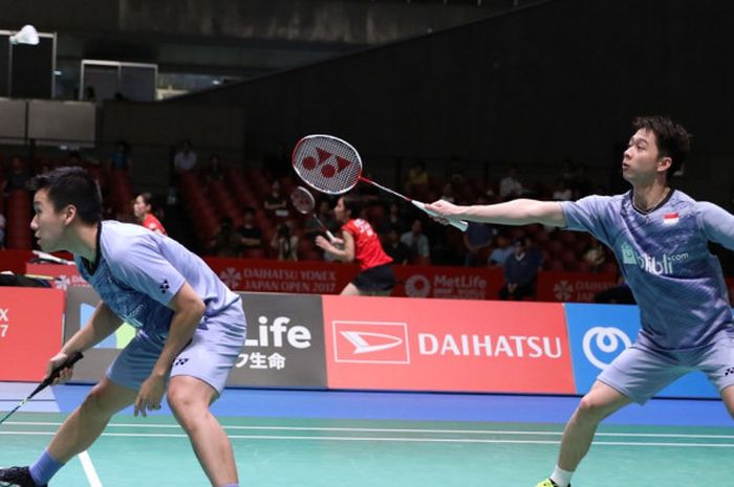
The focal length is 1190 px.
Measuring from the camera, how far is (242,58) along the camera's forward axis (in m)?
26.7

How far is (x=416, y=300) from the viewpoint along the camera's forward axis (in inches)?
385

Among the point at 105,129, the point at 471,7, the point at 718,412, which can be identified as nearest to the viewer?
the point at 718,412

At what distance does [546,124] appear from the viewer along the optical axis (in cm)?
2083

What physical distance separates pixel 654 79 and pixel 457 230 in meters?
4.88

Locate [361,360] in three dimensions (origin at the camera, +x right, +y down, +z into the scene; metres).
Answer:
(-0.05, 0.94, 9.53)

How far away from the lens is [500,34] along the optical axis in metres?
20.6

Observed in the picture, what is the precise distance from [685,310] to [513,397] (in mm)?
4845

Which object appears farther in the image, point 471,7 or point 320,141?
point 471,7

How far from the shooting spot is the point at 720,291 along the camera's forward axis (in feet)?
15.9

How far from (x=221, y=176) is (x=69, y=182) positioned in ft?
48.6

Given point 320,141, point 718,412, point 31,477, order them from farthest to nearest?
point 718,412, point 320,141, point 31,477

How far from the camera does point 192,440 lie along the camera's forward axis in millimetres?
3875

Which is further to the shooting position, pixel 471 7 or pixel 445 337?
pixel 471 7

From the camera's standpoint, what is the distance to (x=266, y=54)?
26.1 m

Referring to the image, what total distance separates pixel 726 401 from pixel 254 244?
37.0ft

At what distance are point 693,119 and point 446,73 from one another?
170 inches

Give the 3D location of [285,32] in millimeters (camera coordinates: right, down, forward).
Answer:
(-1640, -4252, 24000)

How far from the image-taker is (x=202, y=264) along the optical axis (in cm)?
428

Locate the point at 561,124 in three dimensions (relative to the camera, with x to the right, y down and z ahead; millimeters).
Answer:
(3403, -2092, 20812)

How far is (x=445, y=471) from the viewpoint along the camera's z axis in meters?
6.38

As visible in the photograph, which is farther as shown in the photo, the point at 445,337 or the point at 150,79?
the point at 150,79

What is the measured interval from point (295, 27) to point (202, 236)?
783 cm
